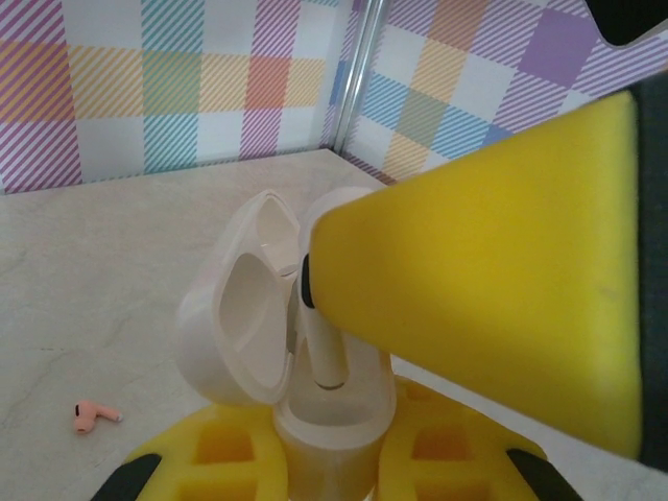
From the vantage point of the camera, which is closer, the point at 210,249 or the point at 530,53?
the point at 210,249

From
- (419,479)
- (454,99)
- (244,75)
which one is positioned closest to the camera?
(419,479)

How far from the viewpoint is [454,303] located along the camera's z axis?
0.147 ft

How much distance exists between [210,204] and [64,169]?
0.623ft

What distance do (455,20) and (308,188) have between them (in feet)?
1.244

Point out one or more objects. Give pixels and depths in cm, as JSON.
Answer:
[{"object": "salmon-pink earbud", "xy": [92, 415], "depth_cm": 29.0}, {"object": "white charging case", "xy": [334, 422], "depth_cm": 7.2}]

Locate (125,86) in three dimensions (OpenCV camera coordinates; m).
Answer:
(-0.266, -0.218, 0.534)

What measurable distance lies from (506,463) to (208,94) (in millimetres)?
663

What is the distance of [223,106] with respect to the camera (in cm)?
66.1

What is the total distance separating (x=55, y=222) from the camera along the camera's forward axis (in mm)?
463

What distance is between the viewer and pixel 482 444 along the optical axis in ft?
0.220

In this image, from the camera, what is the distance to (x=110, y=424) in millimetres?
298

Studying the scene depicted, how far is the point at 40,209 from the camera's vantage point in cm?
47.7

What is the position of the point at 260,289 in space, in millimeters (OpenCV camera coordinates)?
(-14, 8, 84)

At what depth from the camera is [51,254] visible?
16.67 inches

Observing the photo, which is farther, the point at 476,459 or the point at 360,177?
the point at 360,177

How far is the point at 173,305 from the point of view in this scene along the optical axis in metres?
0.408

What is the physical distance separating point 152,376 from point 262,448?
12.22 inches
